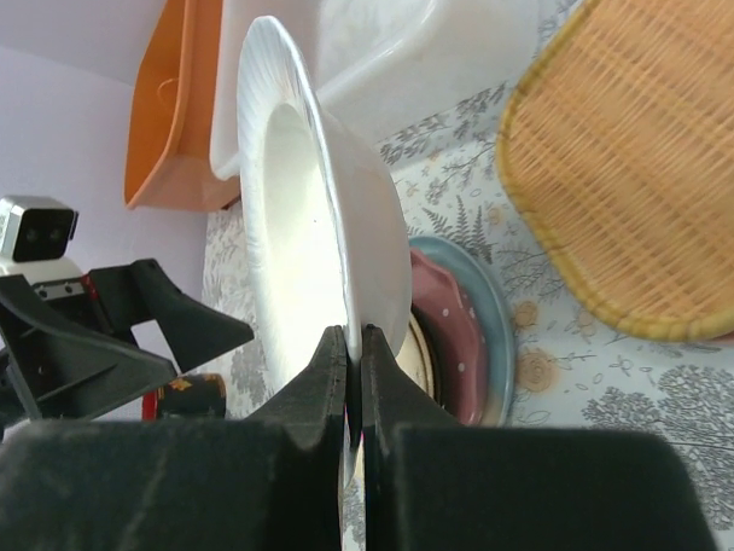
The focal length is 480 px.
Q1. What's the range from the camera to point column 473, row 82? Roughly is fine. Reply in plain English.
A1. The range from the camera to point column 473, row 82 is 0.36 m.

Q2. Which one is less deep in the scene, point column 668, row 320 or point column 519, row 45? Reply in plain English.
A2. Between point column 668, row 320 and point column 519, row 45, the one more in the foreground is point column 668, row 320.

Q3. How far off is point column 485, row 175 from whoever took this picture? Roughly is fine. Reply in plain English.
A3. From the lens, point column 485, row 175 is about 0.38 m away.

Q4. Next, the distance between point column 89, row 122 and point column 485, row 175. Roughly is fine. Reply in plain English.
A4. The Euclidean distance from point column 89, row 122 to point column 485, row 175 measures 0.83 m.

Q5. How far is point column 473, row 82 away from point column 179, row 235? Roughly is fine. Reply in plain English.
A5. The distance separating point column 473, row 82 and point column 179, row 235 is roughly 0.77 m.

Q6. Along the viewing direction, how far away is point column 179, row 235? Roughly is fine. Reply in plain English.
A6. In camera coordinates, point column 179, row 235 has a depth of 0.97 m.

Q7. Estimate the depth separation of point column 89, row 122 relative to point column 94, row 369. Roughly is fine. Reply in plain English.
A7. The additional distance from the camera to point column 89, row 122, beyond point column 94, row 369, is 0.61 m.

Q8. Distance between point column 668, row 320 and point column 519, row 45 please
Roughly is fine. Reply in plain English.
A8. distance from point column 668, row 320 to point column 519, row 45 is roughly 0.21 m

